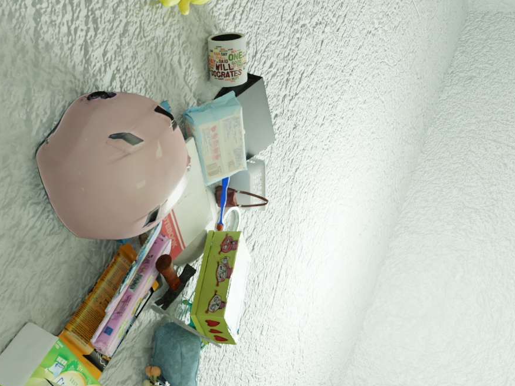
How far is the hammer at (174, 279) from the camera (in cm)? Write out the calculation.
Opposite edges: (187, 264), (157, 305)
True size across the view ≈ 9.7 cm
Apparent size = √((187 − 157)² + (305 − 264)²) = 51 px
Focal length ≈ 540 px
Distance = focal length × true size / apparent size = 540 × 9.7 / 51 = 102.7 cm
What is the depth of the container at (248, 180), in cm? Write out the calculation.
Opposite edges: (254, 158), (254, 209)
True size across the view ≈ 12.0 cm
Apparent size = 209 − 158 = 51 px
Distance = focal length × true size / apparent size = 540 × 12.0 / 51 = 127.1 cm
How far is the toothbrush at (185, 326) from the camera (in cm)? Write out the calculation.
Opposite edges: (151, 304), (220, 344)
True size across the view ≈ 15.9 cm
Apparent size = √((220 − 151)² + (344 − 304)²) = 80 px
Distance = focal length × true size / apparent size = 540 × 15.9 / 80 = 107.3 cm
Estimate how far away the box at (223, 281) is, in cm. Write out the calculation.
Opposite edges: (232, 231), (213, 341)
True size across the view ≈ 23.7 cm
Apparent size = √((232 − 213)² + (341 − 231)²) = 112 px
Distance = focal length × true size / apparent size = 540 × 23.7 / 112 = 114.3 cm
